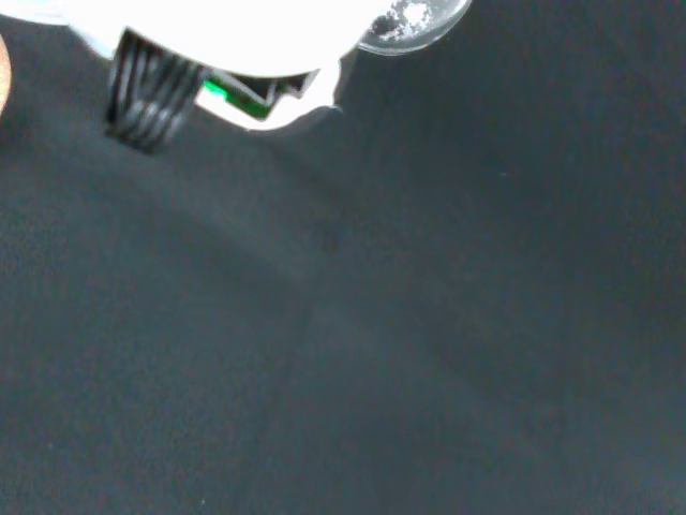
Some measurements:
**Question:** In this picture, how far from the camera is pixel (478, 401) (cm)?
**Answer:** 42.9

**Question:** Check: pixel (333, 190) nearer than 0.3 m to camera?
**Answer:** no

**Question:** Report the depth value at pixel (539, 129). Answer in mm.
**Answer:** 545

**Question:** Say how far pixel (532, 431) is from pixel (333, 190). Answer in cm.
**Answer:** 21.9

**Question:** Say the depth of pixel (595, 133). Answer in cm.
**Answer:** 59.9

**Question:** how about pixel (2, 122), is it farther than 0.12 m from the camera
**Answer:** yes

